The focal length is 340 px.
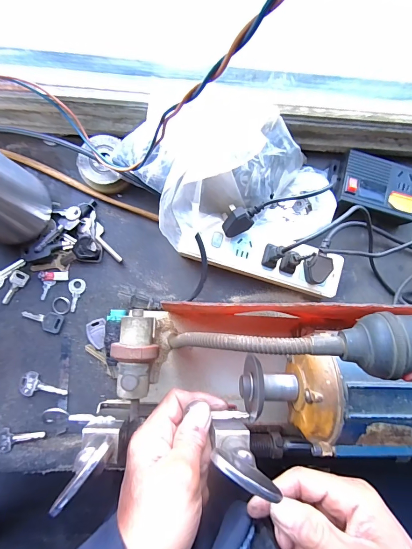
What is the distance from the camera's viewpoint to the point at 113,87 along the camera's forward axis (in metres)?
0.36

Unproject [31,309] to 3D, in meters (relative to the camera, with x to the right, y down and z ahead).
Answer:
(-0.199, 0.040, 0.383)

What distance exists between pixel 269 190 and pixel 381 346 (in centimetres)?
24.2

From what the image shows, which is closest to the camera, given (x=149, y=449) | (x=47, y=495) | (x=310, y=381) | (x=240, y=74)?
(x=149, y=449)

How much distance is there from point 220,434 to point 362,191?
0.32 m

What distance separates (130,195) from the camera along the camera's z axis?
1.334ft

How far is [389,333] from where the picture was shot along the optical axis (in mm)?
186

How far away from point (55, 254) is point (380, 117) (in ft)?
1.33

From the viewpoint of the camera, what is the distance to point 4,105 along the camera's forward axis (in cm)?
35.4

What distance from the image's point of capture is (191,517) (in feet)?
0.71

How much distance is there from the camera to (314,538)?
0.22 metres

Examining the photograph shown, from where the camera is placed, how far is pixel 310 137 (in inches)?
15.95

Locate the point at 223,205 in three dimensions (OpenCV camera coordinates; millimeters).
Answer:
(20, -79, 382)

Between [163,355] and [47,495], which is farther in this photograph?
[47,495]

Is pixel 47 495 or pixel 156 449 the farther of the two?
pixel 47 495

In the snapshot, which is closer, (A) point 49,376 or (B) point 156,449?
(B) point 156,449

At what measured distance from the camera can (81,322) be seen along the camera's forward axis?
15.34 inches

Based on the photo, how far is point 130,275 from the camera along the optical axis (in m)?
0.40

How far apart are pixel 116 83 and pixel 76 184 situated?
0.12m

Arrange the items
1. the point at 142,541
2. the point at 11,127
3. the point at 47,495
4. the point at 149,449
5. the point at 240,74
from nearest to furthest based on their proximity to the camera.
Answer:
the point at 142,541
the point at 149,449
the point at 240,74
the point at 11,127
the point at 47,495

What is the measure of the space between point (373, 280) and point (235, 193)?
0.22 meters

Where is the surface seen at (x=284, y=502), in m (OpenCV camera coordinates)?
(0.056, 0.162, 0.238)

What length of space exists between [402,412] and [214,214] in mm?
261
